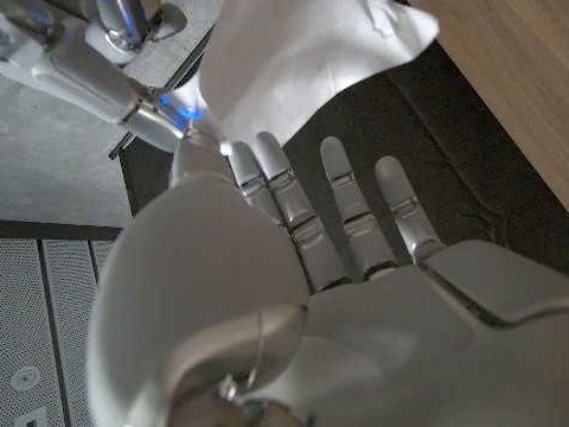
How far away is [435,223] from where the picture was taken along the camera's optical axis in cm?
43.7

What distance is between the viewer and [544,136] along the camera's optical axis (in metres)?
0.313

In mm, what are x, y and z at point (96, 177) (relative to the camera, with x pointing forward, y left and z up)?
(1235, 830, 146)

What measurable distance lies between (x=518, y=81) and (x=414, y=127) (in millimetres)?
167

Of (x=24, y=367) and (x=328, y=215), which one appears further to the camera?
(x=24, y=367)

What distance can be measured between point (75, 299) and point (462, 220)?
1.561 metres

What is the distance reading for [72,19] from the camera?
14.2 centimetres

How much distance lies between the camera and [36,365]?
1.054 metres

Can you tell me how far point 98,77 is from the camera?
0.107 metres

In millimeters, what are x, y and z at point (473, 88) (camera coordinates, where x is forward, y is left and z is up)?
(409, -304, 184)

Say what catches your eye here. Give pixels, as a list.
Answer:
- label (307,53)

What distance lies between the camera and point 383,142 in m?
0.488

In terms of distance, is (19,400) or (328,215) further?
(19,400)

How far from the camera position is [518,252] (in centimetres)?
38.6

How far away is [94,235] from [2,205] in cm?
39.2

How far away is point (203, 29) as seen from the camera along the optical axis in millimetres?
817

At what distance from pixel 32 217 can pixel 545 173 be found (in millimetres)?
1786

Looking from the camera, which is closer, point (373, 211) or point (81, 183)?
point (373, 211)
